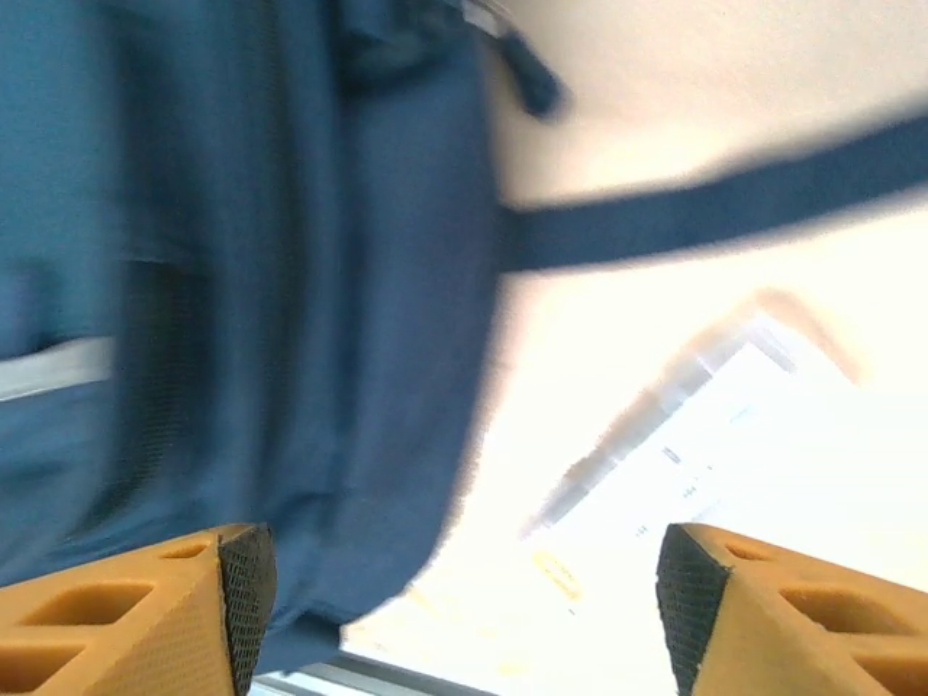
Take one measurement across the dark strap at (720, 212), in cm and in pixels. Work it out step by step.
Real span ~ 1.9 cm
Edge pixels: (713, 181), (728, 242)
Span in the image = sqrt((728 - 713)**2 + (242 - 181)**2) = 63 px
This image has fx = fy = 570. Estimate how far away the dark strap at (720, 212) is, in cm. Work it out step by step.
Distance = focal length * real span / span in the image = 570 * 1.9 / 63 = 17.2 cm
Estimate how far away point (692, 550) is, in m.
0.082
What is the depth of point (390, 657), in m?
0.275
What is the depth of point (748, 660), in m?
0.066
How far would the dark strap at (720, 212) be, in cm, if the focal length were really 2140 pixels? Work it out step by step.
Distance = focal length * real span / span in the image = 2140 * 1.9 / 63 = 64.5 cm
